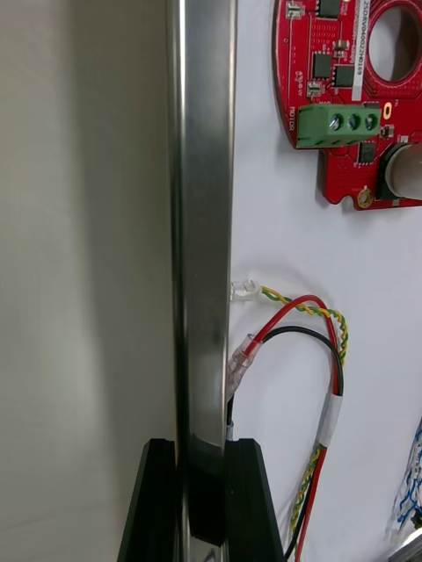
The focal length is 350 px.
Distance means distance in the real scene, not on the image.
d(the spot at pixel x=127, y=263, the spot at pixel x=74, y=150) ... 3.8 cm
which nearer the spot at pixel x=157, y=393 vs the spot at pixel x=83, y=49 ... the spot at pixel x=83, y=49
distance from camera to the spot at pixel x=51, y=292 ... 11.1 cm
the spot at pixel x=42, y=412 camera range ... 12.3 cm
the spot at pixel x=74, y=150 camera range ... 10.1 cm
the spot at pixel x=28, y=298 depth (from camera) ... 10.9 cm
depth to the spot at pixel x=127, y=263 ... 11.7 cm
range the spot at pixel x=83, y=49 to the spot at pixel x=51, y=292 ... 7.1 cm
